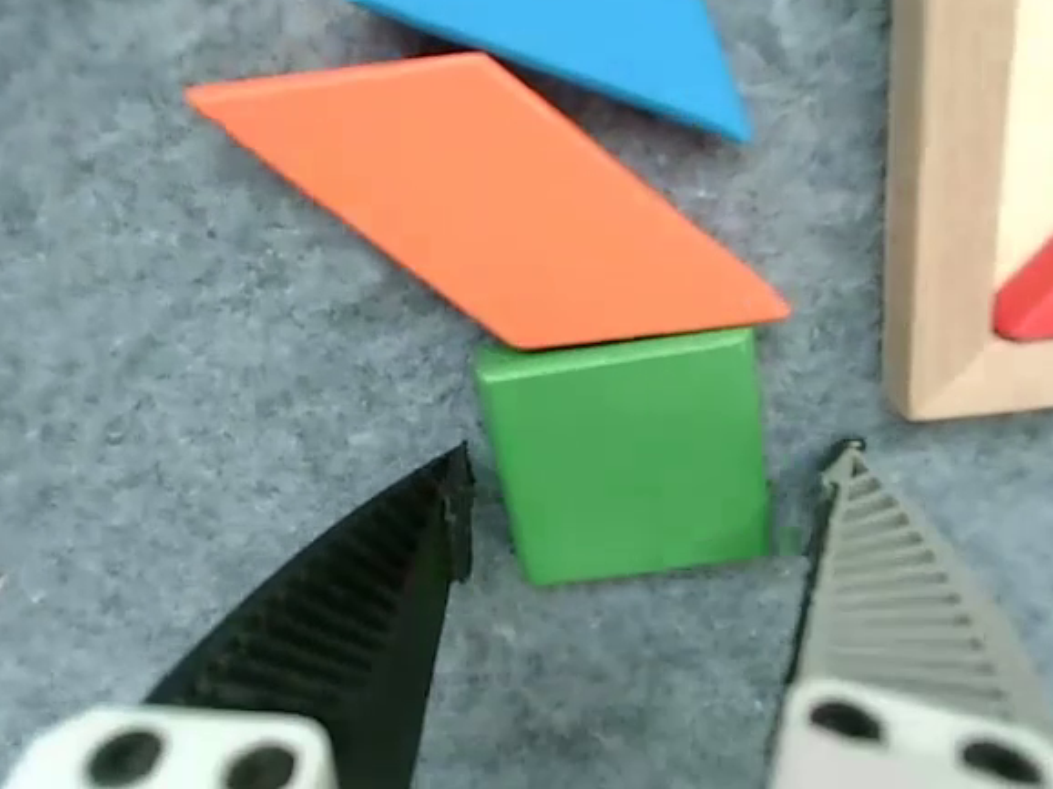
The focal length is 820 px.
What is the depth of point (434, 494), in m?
0.111
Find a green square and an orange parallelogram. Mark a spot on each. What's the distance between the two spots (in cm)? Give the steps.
Green square: pixel (625, 454), depth: about 10.6 cm
Orange parallelogram: pixel (483, 195), depth: about 9.5 cm
Difference in the image plane: about 3.6 cm
Depth difference = 10.6 - 9.5 = 1.1 cm
Total distance = sqrt(difference in the image plane^2 + depth difference^2) = sqrt(3.6^2 + 1.1^2) = 3.8 cm
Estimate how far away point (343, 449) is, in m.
0.119
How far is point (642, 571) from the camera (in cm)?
11.3
